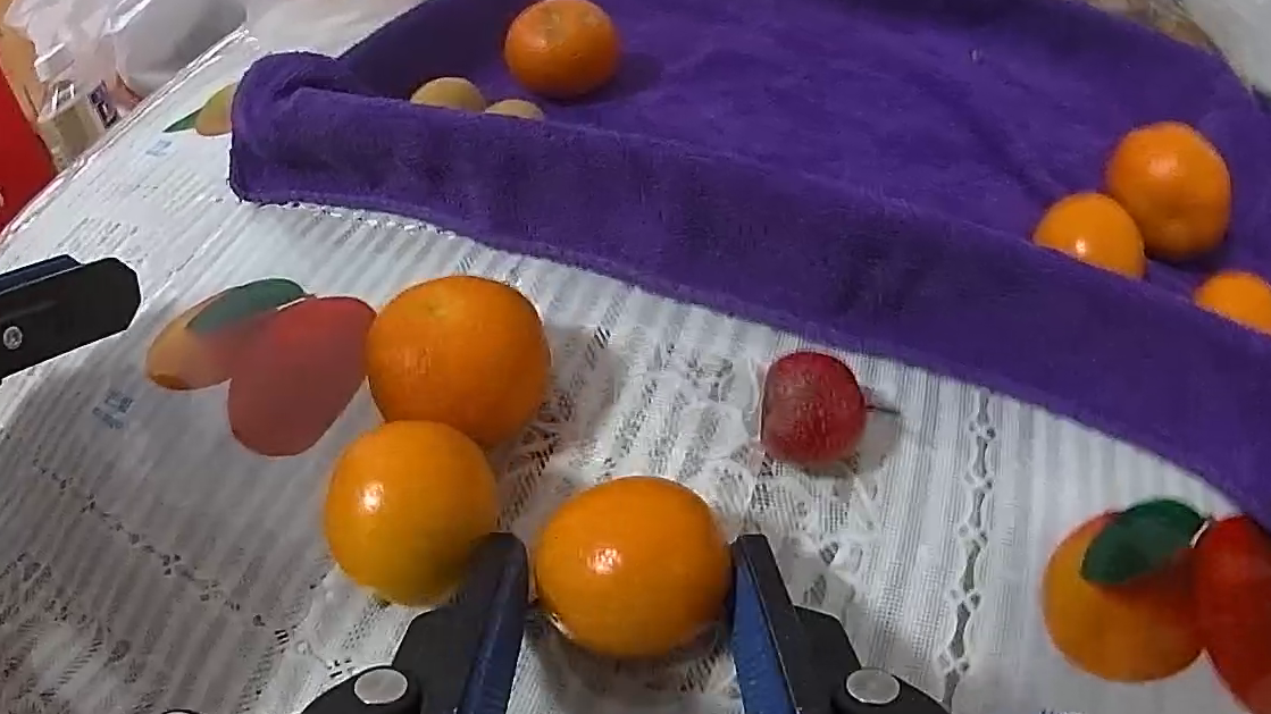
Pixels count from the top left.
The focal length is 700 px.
To tow the purple towel @ [829, 139] further from the centre of the photo, which side of it should the rope be tied to, right or left?

Right.

Which vertical edge of the frame is not the closest one to the purple towel @ [829, 139], right or left?

Left.

